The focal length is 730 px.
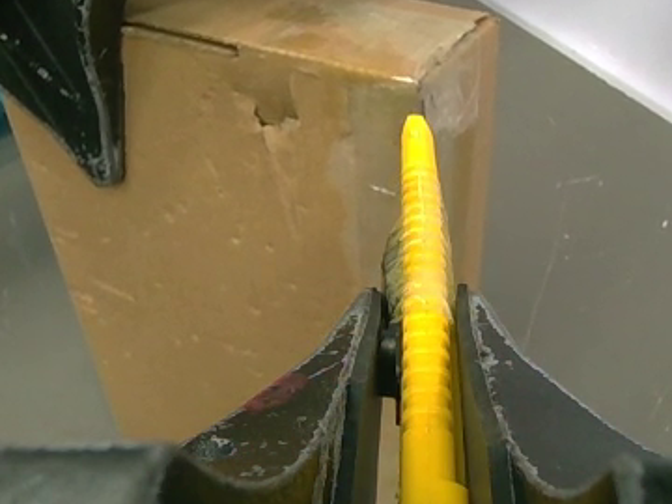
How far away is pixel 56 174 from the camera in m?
0.310

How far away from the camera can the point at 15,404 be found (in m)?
0.455

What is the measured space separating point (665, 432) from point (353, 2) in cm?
36.1

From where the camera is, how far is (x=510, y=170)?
594 mm

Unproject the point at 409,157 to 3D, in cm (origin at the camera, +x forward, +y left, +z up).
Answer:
(16.5, -1.7, 2.1)

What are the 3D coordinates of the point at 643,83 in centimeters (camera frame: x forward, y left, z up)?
(67.6, -30.0, 16.5)

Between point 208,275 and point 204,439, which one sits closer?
point 204,439

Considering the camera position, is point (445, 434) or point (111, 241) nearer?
point (445, 434)

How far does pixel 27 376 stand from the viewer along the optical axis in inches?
18.31

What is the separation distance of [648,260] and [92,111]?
1.426 ft

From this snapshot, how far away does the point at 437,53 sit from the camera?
216 millimetres

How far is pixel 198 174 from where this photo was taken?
27.0 cm

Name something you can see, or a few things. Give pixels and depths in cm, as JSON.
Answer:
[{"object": "box", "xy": [238, 226], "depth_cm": 27.5}, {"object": "small yellow utility knife", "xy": [426, 264], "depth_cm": 13.4}]

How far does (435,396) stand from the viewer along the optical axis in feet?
0.360

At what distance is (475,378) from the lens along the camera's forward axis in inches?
4.26

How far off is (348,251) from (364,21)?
0.252 feet

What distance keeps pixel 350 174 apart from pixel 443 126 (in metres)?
0.034

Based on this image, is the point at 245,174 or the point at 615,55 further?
the point at 615,55
